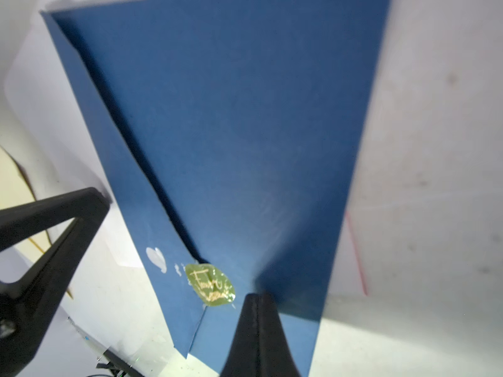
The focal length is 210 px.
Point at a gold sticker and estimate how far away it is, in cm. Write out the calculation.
Pixel: (210, 285)
Edge pixels: (195, 263), (226, 304)
Size in the image = sqrt((226 - 195)**2 + (304 - 263)**2) = 51 px
True size ~ 2.7 cm
Distance from the camera = focal length * true size / size in the image = 210 * 2.7 / 51 = 11.1 cm
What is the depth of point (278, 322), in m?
0.075
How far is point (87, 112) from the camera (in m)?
0.094
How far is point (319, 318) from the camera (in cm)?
8.7
